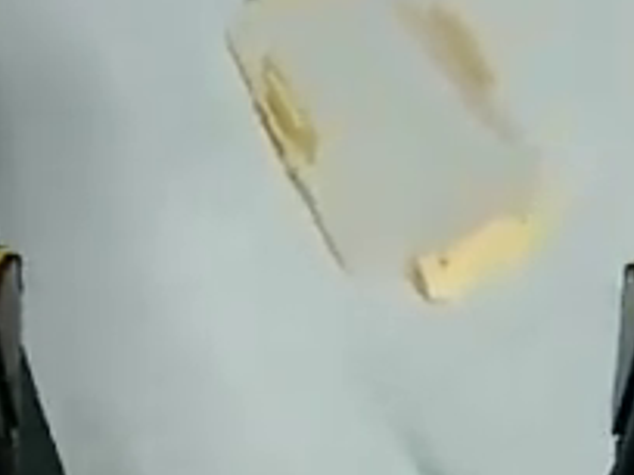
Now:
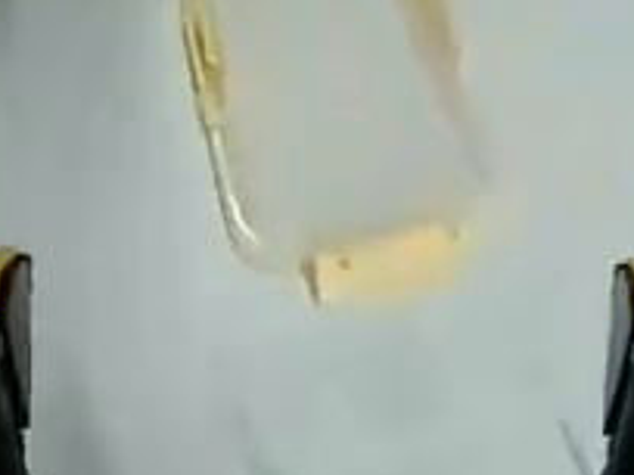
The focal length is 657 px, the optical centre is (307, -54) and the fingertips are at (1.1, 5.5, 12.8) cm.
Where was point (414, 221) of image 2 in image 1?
[490, 218]
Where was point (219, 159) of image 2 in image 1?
[316, 202]
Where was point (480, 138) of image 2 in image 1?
[526, 142]
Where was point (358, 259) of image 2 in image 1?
[454, 256]
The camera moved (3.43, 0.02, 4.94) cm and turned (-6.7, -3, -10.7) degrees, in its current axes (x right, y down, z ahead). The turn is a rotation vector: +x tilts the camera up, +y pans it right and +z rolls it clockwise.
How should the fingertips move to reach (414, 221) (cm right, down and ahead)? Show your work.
Same point in image 1: (490, 218)
Lens distortion: too large to triangulate
Depth by eye ≈ 23.1 cm
Right of the camera ≈ 4.0 cm
Down from the camera ≈ 10.4 cm
From the fingertips = (right, down, depth) − fingertips = (4.0, 10.4, 23.1) − (1.1, 5.5, 12.8) = (2.9, 4.9, 10.3) cm
Between the fingers? no
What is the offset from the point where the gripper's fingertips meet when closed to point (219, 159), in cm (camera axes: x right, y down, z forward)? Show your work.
Same point in image 1: (316, 202)
Lens distortion: significant, but it mostly cancels in the depth
Corrected for the turn = (316, 202) rotated by (6.7, 3, 10.7) degrees = (310, 118)
Disparity in x = 310 − 219 = 91 px
Pixels from centre = 310 − 307 = 3 px
Depth = (focal length × move right − pixels from centre × move ahead) ÷ disparity = (657 × 3.43 − 3 × 4.94) ÷ 91 = (2253.51 − 14.82) ÷ 91 = 2238.69 ÷ 91 = 24.6 cm
Right of the camera ≈ -3.5 cm
Down from the camera ≈ 8.4 cm
From the fingertips = (right, down, depth) − fingertips = (-3.5, 8.4, 24.6) − (1.1, 5.5, 12.8) = (-4.6, 2.9, 11.8) cm
Between the fingers? no
